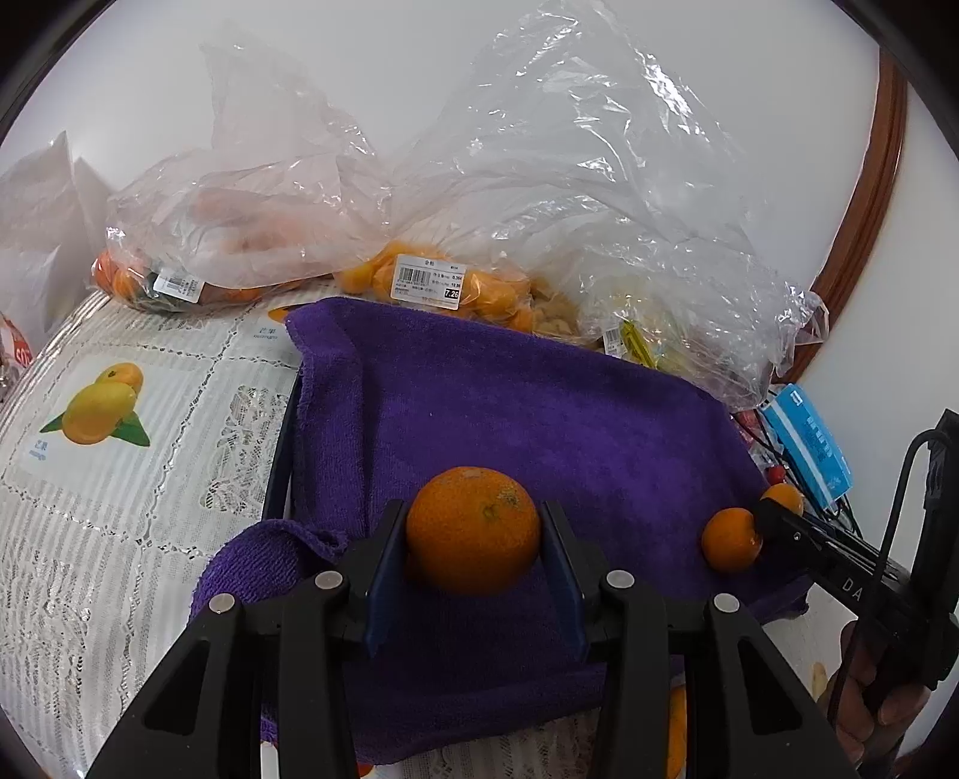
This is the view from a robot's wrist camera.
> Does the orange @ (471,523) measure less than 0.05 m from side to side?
Yes
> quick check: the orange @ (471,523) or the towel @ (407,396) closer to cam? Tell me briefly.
That's the orange.
